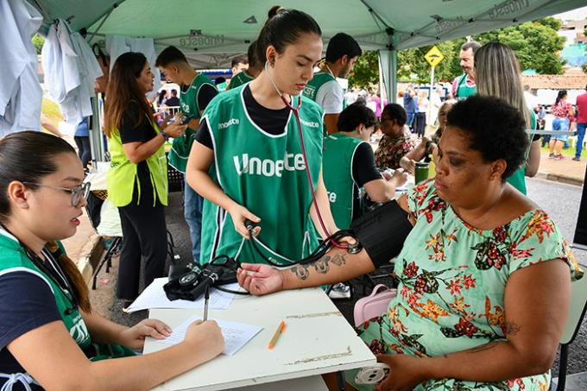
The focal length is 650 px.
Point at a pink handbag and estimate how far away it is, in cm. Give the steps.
Location: (373, 304)
Edges: (355, 320), (393, 288)
Apparent size = √((393 - 355)² + (320 - 288)²) = 50 px
Actual size ≈ 14.2 cm
Distance from the camera = focal length × actual size / apparent size = 650 × 14.2 / 50 = 184.6 cm
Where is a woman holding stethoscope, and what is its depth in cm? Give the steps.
Location: (265, 153)
Edges: (248, 261), (287, 9)
Apparent size = √((287 - 248)² + (261 - 9)²) = 255 px
Actual size ≈ 70.4 cm
Distance from the camera = focal length × actual size / apparent size = 650 × 70.4 / 255 = 179.5 cm
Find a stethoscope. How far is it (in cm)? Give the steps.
Location: (303, 154)
Edges: (268, 62), (334, 245)
Apparent size = √((334 - 268)² + (245 - 62)²) = 195 px
Actual size ≈ 54.0 cm
Distance from the camera = focal length × actual size / apparent size = 650 × 54.0 / 195 = 180.0 cm
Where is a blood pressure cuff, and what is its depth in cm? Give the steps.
Location: (382, 232)
Edges: (371, 261), (395, 201)
Apparent size = √((395 - 371)² + (261 - 201)²) = 65 px
Actual size ≈ 17.3 cm
Distance from the camera = focal length × actual size / apparent size = 650 × 17.3 / 65 = 173.0 cm
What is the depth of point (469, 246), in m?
1.549
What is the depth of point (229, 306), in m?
1.577
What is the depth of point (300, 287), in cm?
168.3
